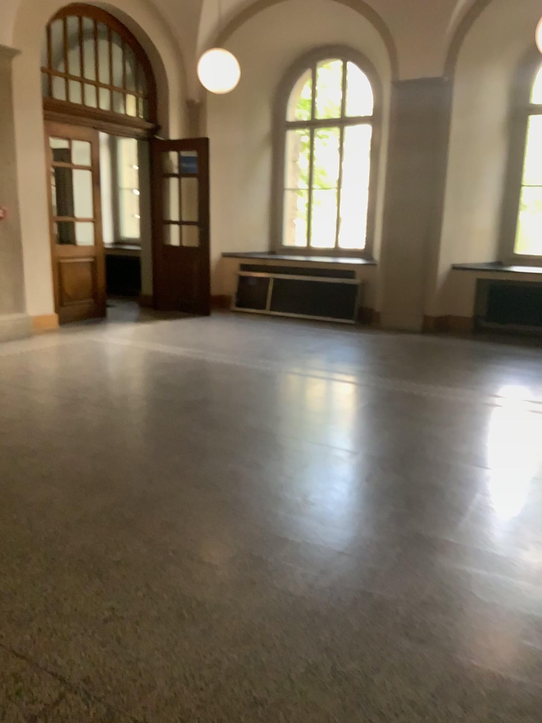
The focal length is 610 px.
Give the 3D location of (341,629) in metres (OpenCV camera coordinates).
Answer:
(0.26, 1.01, 2.23)

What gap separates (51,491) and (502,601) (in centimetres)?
230

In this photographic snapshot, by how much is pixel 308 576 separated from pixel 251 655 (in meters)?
0.53

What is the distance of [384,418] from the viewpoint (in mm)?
4617

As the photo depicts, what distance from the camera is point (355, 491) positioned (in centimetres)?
336

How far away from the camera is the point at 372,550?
2.76m

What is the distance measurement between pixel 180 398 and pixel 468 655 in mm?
3167

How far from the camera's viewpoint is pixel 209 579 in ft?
8.27

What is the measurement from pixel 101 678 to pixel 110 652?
0.39ft

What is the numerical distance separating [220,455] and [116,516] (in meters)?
0.94

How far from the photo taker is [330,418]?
4.56 meters

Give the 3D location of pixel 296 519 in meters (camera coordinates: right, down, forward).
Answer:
(0.13, 0.83, 3.04)

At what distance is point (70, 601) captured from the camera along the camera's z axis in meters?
2.35

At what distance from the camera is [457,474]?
3611mm

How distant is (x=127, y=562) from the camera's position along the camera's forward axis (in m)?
2.62

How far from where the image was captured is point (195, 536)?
285 cm

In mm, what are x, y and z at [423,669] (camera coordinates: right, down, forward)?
(517, 1062, 2041)
